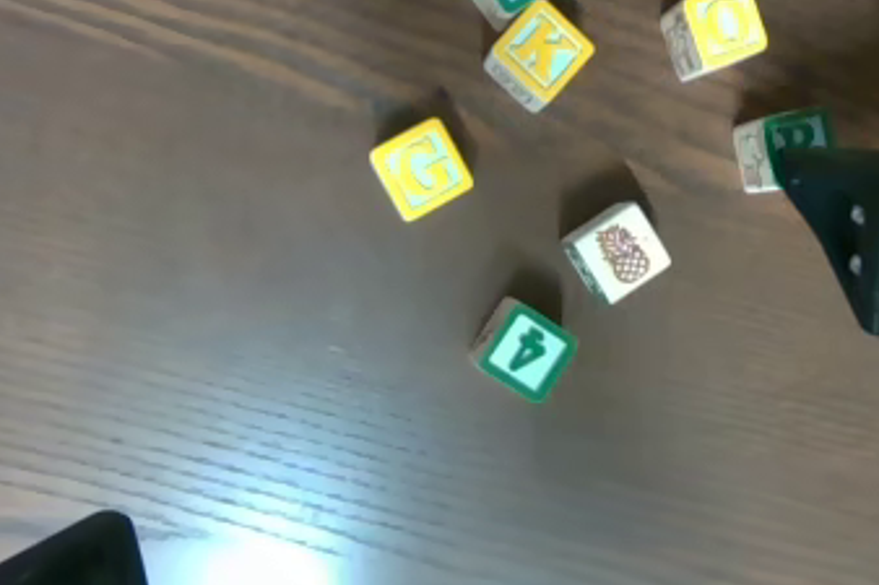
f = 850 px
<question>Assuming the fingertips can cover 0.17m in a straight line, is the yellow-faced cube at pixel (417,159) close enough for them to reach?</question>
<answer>no</answer>
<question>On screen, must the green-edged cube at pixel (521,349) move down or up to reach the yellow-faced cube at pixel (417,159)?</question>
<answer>up</answer>
